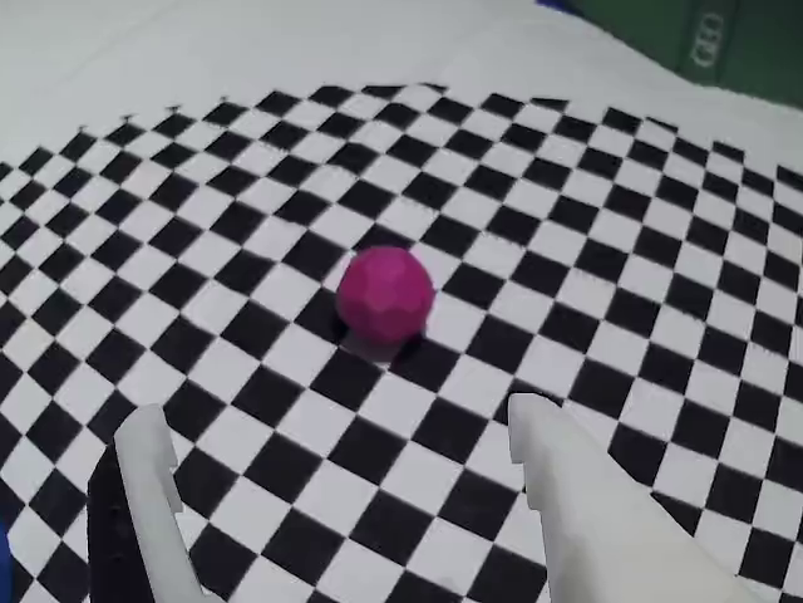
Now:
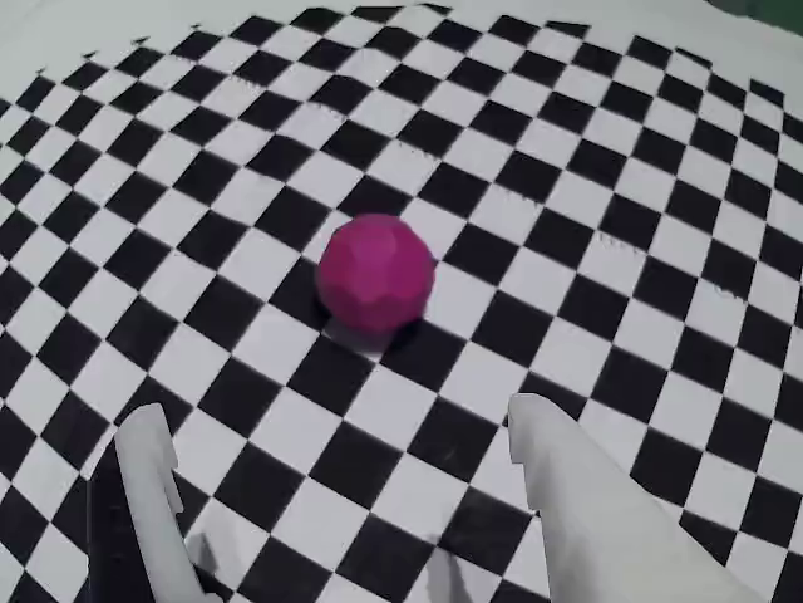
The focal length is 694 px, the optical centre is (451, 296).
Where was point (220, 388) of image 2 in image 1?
[251, 389]
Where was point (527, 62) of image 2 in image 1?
[513, 132]
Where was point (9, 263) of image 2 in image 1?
[59, 285]
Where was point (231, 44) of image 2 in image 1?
[256, 114]
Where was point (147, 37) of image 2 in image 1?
[180, 105]
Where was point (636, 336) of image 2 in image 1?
[607, 350]
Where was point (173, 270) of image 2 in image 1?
[211, 295]
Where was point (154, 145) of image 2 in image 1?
[192, 195]
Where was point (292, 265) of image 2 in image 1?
[314, 293]
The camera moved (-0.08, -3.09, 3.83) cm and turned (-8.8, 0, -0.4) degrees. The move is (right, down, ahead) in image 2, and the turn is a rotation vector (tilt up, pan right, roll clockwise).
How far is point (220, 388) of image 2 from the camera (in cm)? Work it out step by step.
Match in image 1: (251, 389)
Lens distortion: too large to triangulate
Estimated depth ≈ 19.2 cm
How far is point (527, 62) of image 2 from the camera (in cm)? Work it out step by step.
Match in image 1: (513, 132)
Lens distortion: too large to triangulate
Estimated depth ≈ 27.8 cm
